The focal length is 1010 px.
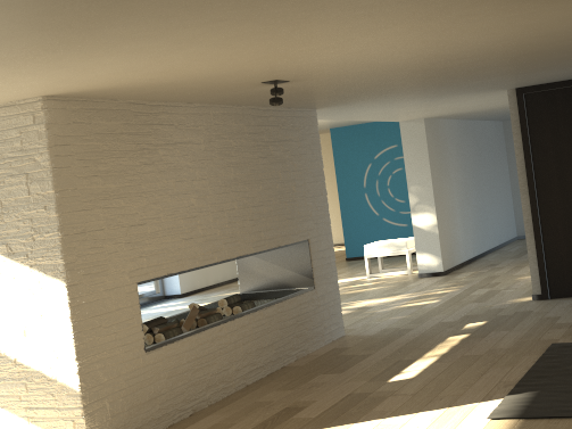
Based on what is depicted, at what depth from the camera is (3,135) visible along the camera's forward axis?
5.35 meters

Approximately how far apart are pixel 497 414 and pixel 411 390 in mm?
961

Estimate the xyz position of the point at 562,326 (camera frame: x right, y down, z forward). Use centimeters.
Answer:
(211, 85, 772)

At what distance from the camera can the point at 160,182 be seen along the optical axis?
6.21m

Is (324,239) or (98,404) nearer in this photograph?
(98,404)

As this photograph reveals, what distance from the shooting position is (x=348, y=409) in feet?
19.2

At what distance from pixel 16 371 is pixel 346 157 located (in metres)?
11.4

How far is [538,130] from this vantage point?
30.0 ft

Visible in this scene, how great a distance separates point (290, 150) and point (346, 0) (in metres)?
4.45

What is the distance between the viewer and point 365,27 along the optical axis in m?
4.31

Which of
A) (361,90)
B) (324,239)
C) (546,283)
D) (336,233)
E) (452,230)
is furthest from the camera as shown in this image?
(336,233)

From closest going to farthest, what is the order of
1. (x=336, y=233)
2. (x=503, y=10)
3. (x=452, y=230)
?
(x=503, y=10)
(x=452, y=230)
(x=336, y=233)

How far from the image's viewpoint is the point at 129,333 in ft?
18.8

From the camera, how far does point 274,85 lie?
6017 millimetres

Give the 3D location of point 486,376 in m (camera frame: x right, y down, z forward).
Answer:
(1.24, 1.00, 6.27)

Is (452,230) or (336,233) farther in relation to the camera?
(336,233)

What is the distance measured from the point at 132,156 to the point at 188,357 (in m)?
1.31

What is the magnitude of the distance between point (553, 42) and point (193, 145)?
237 centimetres

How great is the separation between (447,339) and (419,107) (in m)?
3.14

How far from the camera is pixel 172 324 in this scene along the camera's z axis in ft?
22.0

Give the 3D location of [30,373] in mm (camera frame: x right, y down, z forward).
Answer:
(-1366, 850, 5407)

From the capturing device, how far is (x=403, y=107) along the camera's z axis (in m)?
9.85

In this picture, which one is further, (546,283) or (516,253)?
(516,253)
